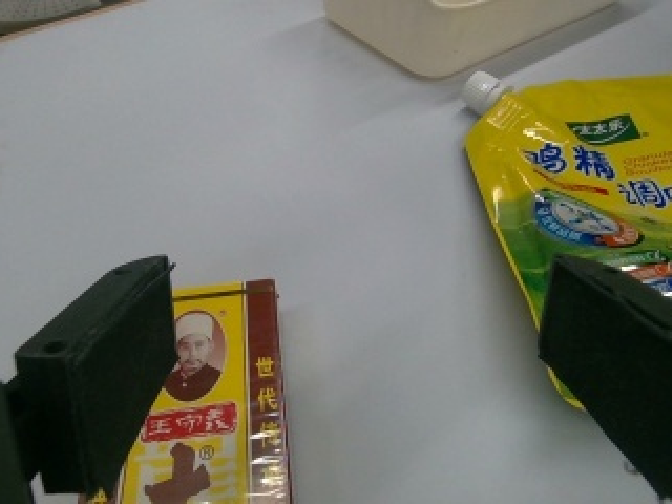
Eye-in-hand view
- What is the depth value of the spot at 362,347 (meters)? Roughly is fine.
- 0.18m
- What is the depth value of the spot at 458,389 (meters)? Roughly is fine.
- 0.17m
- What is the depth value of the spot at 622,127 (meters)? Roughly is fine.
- 0.25m
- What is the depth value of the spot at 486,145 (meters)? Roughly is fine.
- 0.24m
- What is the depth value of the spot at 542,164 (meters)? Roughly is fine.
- 0.23m
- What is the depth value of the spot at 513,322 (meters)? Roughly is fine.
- 0.18m
